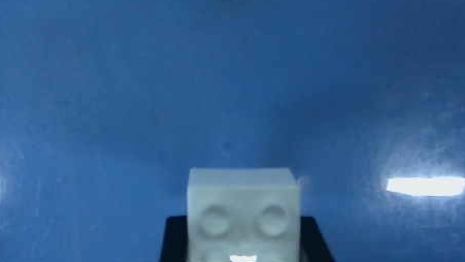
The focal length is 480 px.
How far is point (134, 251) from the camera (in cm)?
18.3
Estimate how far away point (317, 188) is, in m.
0.172
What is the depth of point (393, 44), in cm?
16.3
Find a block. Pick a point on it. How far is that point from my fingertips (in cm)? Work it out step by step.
Where the fingertips would meet: at (244, 241), depth ≈ 16.0 cm
Block: at (242, 211), depth ≈ 13.5 cm
Forward = object depth - fingertip depth = 13.5 - 16.0 = -2.5 cm
Right of the fingertips ≈ -0.2 cm
Down from the fingertips ≈ -1.7 cm
Total distance = √(forward² + right² + down²) = √((-2.5)² + (-0.2)² + (-1.7)²) = 3.0 cm
